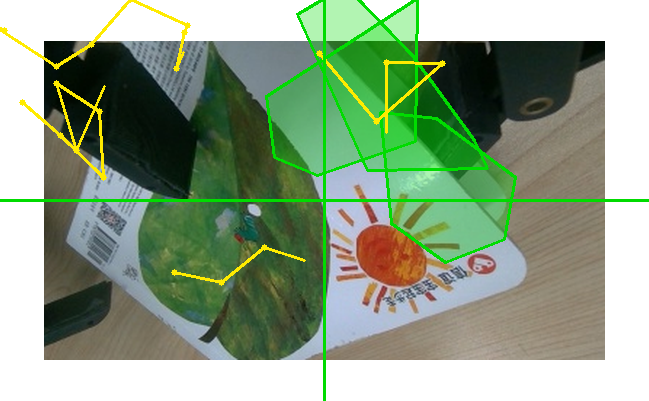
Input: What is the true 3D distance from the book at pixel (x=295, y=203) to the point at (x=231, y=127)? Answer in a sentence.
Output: Taking depth into account, the book at pixel (x=295, y=203) and the point at (x=231, y=127) are 3.3 cm apart.
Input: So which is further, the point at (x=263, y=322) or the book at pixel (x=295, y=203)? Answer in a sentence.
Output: Of the point at (x=263, y=322) and the book at pixel (x=295, y=203), the more distant from the viewpoint is the point at (x=263, y=322).
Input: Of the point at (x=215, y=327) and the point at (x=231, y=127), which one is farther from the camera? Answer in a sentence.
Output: Between the point at (x=231, y=127) and the point at (x=215, y=327), the more distant from the lens is the point at (x=215, y=327).
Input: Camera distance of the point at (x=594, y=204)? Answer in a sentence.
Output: The camera is separated from the point at (x=594, y=204) by 10.3 cm.
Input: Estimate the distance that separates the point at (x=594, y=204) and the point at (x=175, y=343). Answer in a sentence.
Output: A straight line from the point at (x=594, y=204) to the point at (x=175, y=343) would be 24.5 cm long.
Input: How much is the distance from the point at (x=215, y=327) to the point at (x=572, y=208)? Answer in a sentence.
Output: The vector from the point at (x=215, y=327) to the point at (x=572, y=208) has a length of 16.4 cm.
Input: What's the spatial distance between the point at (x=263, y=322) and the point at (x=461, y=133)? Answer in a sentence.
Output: The segment joining the point at (x=263, y=322) and the point at (x=461, y=133) has a length of 12.3 cm.
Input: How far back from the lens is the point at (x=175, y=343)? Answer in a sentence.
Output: From where the picture was taken, the point at (x=175, y=343) is about 21.9 cm away.
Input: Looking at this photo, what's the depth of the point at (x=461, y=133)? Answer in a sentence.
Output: The point at (x=461, y=133) has a depth from the camera of 6.3 cm.
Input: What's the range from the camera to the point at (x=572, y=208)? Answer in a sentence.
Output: Along the camera's viewing axis, the point at (x=572, y=208) is 10.6 cm out.
